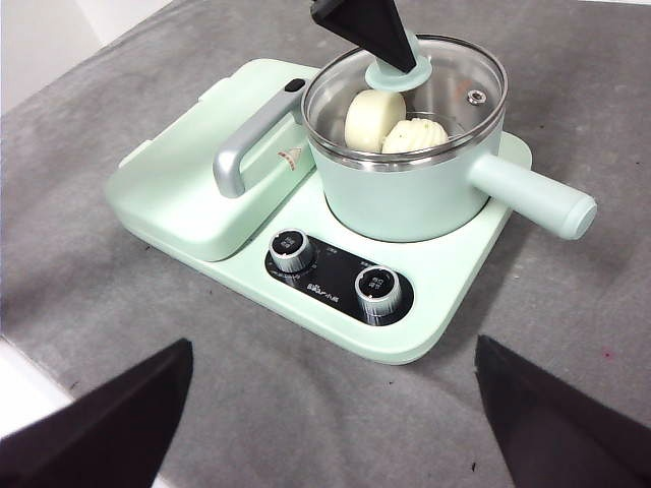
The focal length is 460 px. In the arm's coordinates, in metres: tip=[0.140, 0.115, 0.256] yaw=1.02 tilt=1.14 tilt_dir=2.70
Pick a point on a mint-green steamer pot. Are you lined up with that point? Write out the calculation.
Mint-green steamer pot: at (417, 195)
Spot straight below the gripper: below the image
Error right in the image ~ 0.034 m
Error up in the image ~ 0.192 m
Image right, in the arm's axes = (cos(yaw), sin(yaw)) = (cos(1.02), sin(1.02)) = (0.523, 0.852)
Image up, in the arm's axes = (-sin(yaw), cos(yaw)) = (-0.852, 0.523)
Move = error right * image right + error up * image up = 0.034 * (0.523, 0.852) + 0.192 * (-0.852, 0.523) = (-0.146, 0.129) m
Goal = tip + move = (0.140, 0.115) + (-0.146, 0.129) = (-0.006, 0.244) m
Length of the move = sqrt((-0.146)**2 + 0.129**2) = 0.195 m
Lined up (within 0.02 m)? 0.195 >= 0.02, so no
